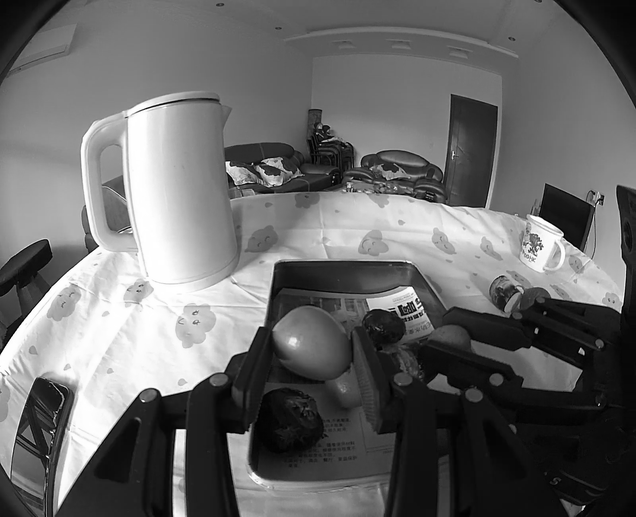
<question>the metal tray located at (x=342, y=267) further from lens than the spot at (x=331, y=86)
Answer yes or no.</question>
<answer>no</answer>
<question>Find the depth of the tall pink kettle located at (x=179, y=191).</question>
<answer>Its depth is about 22 cm.</answer>
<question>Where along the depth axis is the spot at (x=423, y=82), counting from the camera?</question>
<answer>284 cm, roughly.</answer>
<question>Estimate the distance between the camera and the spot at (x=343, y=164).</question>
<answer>Looks like 378 cm.</answer>
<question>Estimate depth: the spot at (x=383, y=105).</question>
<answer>Depth: 337 cm.</answer>
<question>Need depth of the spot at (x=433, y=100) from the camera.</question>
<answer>The camera is 294 cm from the spot at (x=433, y=100).</answer>
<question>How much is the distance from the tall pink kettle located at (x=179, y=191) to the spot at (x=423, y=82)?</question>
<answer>~456 cm</answer>
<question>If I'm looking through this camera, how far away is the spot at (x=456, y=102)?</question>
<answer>Depth: 277 cm.</answer>
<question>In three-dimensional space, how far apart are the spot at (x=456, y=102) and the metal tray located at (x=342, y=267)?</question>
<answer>About 449 cm, straight-line.</answer>
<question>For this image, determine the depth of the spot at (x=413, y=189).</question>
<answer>Estimated at 294 cm.</answer>
